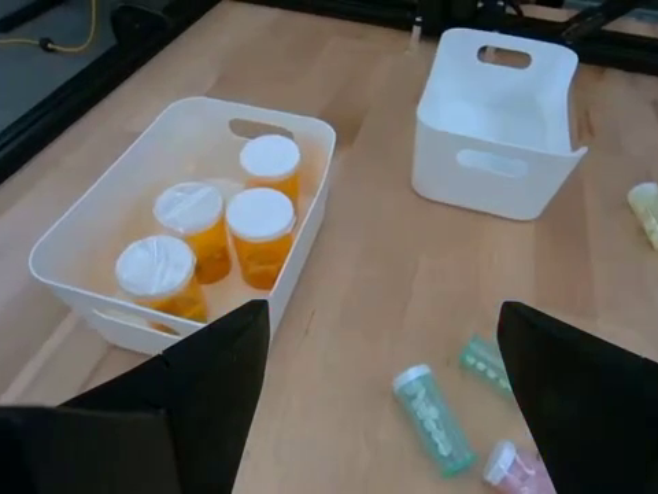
Getting the white cap located at (x=261, y=217) to the white bin located at (x=495, y=157) means moving it which way on screen, right or left?

right

Would a finger opening of 70 mm be too small for the white cap located at (x=261, y=217)?

nope

